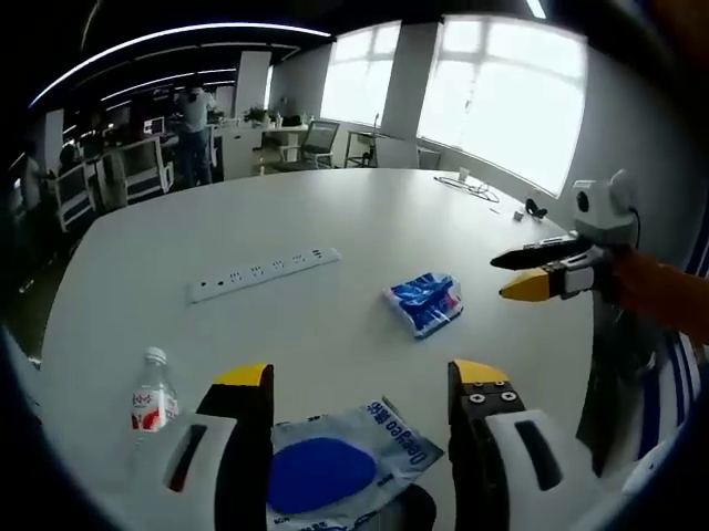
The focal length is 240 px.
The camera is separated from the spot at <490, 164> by 1.9m.
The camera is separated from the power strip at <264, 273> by 0.4m.
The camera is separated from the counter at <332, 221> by 0.6m.
